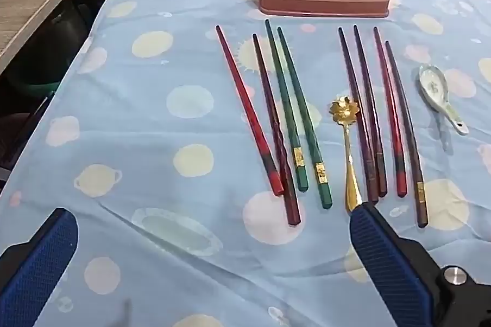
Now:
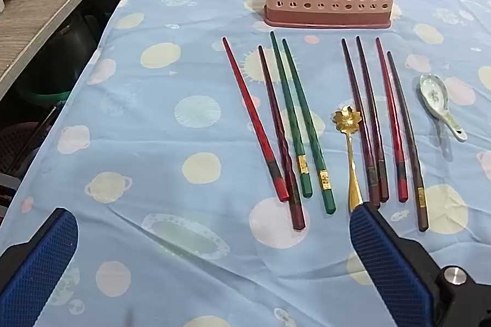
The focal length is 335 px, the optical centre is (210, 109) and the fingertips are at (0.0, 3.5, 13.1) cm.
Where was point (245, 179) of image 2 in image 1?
[238, 171]
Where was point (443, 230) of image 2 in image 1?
[443, 226]
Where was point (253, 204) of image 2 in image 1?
[247, 198]
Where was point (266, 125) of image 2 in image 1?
[260, 116]
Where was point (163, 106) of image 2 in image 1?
[154, 96]
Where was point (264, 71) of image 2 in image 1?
[259, 61]
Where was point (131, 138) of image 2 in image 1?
[122, 129]
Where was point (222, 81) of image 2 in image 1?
[216, 70]
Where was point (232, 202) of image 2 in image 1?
[225, 195]
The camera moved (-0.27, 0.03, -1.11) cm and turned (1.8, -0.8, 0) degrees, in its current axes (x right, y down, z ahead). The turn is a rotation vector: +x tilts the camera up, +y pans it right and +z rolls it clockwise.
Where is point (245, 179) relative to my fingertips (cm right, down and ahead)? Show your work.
Same point in image 1: (238, 171)
Lens distortion: small
With the camera's turn undone = (238, 171) rotated by (-1.8, 0.8, 0) degrees = (243, 182)
Parallax in y = 182 - 179 = 3 px, too small to triangulate
Depth ≈ 28.7 cm
Right of the camera = (x - centre x) · depth / focal length = (245 - 210) · 28.7 / 335 = 3.0 cm
Down from the camera = (y - centre y) · depth / focal length = (179 - 109) · 28.7 / 335 = 6.0 cm
From the fingertips = (right, down, depth) - fingertips = (3.0, 6.0, 28.7) - (0.0, 3.5, 13.1) = (3.0, 2.5, 15.6) cm
Between the fingers? no
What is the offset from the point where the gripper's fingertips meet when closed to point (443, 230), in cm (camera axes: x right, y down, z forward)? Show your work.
Same point in image 1: (443, 226)
Lens distortion: too large to triangulate
Depth ≈ 22.1 cm
Right of the camera ≈ 19.9 cm
Down from the camera ≈ 10.4 cm
From the fingertips = (right, down, depth) - fingertips = (19.9, 10.4, 22.1) - (0.0, 3.5, 13.1) = (19.9, 6.9, 9.0) cm
Between the fingers? no
